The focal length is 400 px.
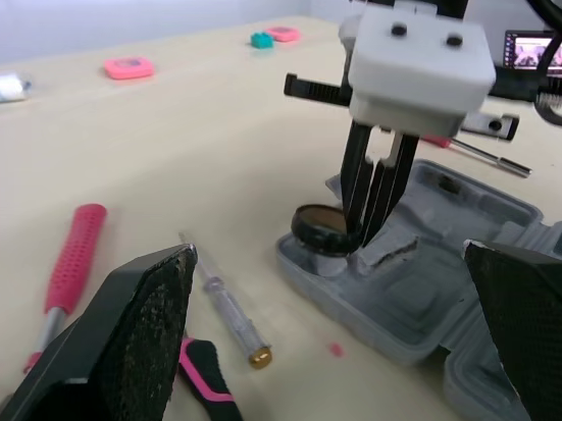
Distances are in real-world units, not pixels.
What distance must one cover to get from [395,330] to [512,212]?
16.6 cm

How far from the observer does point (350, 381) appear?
0.674 ft

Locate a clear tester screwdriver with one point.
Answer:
(226, 309)

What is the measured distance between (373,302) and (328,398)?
0.062m

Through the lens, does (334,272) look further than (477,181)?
No

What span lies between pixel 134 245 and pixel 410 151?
198mm

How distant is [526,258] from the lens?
77 millimetres

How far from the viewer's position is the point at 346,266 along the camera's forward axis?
0.260 m

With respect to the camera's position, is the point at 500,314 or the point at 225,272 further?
the point at 225,272

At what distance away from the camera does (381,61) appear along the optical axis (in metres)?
0.121

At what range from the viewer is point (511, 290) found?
80 mm

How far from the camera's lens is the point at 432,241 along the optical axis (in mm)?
287

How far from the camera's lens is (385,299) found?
23.8cm

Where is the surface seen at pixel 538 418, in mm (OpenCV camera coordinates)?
(47, 38, 71)

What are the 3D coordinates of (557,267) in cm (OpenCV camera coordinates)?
(5.1, 1.1, 7.2)

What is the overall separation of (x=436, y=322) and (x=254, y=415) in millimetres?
112

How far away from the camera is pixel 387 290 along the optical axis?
0.803ft

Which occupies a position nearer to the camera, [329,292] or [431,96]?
[431,96]
